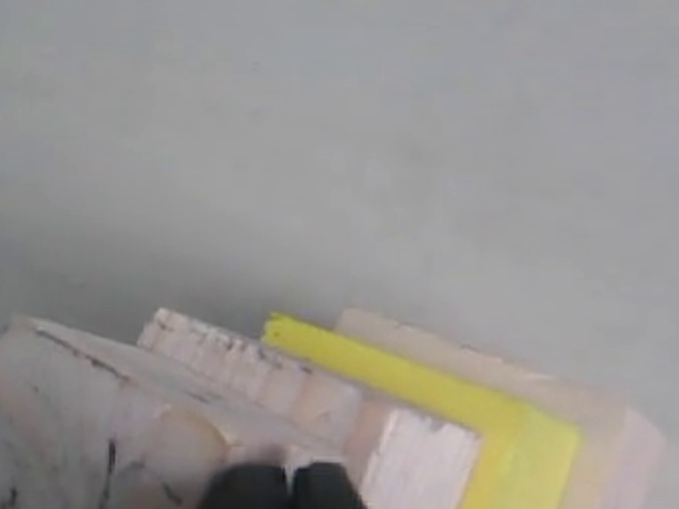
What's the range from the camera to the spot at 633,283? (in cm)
That's 32.8 cm.
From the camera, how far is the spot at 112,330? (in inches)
About 16.0 in.
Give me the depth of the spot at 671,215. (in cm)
Its depth is about 32.9 cm.
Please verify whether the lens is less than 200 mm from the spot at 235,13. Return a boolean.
False
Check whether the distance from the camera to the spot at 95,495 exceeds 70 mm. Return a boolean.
True
